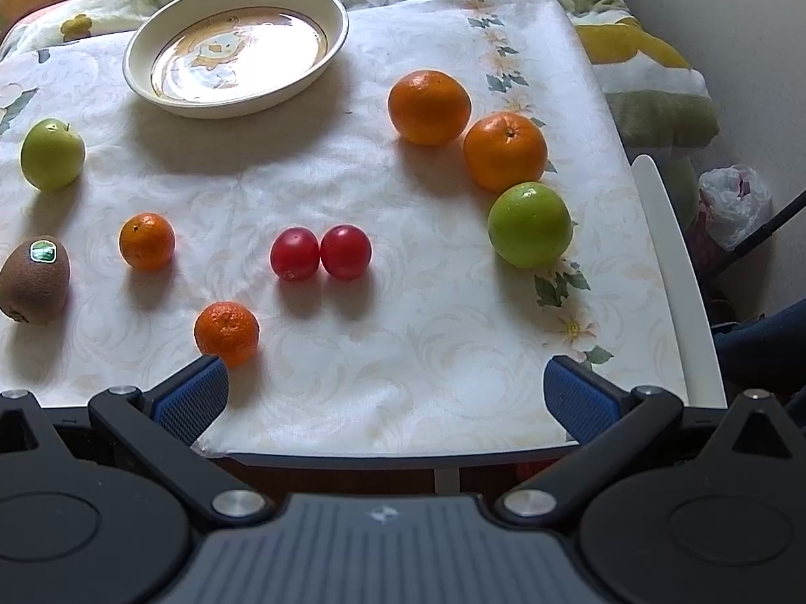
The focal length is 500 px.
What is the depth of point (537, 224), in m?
0.271
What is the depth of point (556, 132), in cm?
36.7
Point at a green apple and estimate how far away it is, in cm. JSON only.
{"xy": [529, 225], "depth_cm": 27.3}
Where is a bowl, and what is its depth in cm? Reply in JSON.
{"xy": [233, 48], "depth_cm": 40.9}
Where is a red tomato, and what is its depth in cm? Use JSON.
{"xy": [344, 246], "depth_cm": 28.2}
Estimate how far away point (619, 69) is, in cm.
57.1
